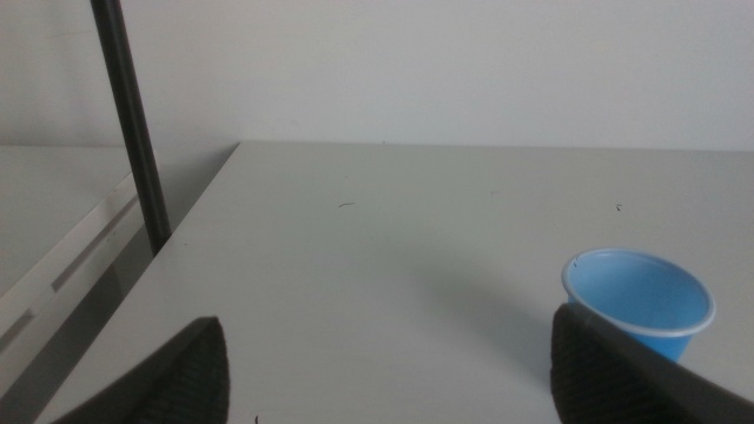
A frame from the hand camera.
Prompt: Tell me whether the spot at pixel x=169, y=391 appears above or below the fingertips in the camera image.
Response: below

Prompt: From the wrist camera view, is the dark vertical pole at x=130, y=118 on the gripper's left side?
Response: yes

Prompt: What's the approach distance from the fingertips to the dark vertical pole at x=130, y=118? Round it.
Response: 32 cm

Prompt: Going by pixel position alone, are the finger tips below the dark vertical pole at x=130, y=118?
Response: yes

